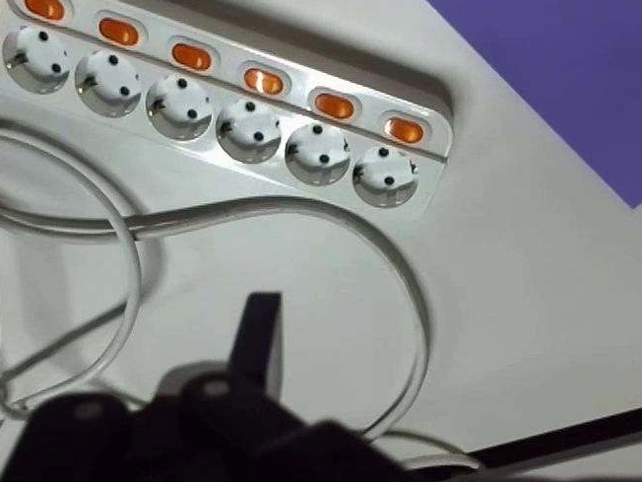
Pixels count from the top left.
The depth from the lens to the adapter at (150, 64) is 40.8 cm.
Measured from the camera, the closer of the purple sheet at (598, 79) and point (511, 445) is the purple sheet at (598, 79).
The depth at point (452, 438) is 58.3 cm.
